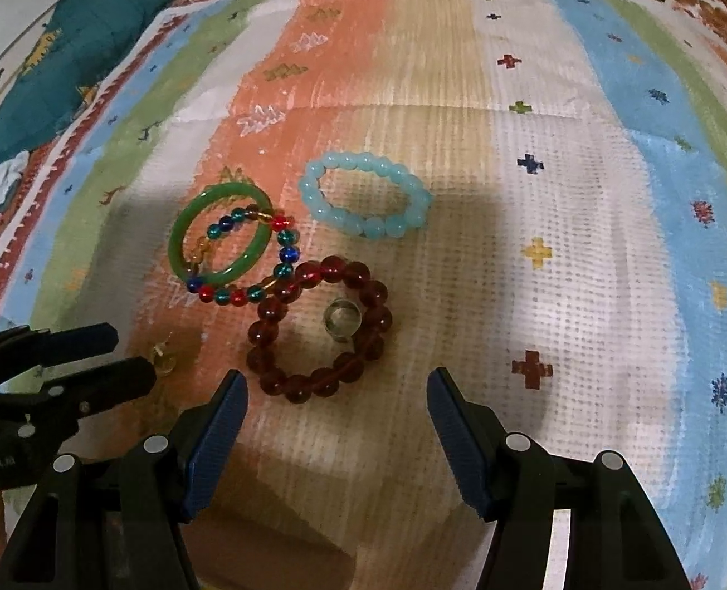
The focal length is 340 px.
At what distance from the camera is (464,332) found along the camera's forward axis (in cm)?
14.9

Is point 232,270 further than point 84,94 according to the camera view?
No

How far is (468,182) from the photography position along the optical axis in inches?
6.92

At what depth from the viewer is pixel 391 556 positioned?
11.6 centimetres

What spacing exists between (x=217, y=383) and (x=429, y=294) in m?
0.115

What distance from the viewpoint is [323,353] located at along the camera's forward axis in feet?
0.515

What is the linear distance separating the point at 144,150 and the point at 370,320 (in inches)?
10.77

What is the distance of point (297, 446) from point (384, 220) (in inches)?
4.72

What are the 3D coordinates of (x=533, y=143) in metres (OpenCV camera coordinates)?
(0.105, -0.092, 0.176)

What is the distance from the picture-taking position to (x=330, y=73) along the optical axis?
0.238 meters

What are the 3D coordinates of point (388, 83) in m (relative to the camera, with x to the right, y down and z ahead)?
(0.020, -0.157, 0.220)

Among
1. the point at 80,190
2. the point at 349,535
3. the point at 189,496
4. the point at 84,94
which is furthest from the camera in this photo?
the point at 84,94

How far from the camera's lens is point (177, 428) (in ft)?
0.255

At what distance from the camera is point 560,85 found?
19.1 centimetres

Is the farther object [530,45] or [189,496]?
[530,45]

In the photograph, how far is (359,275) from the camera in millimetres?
164

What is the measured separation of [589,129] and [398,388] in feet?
0.672

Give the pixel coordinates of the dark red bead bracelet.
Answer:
(320,328)
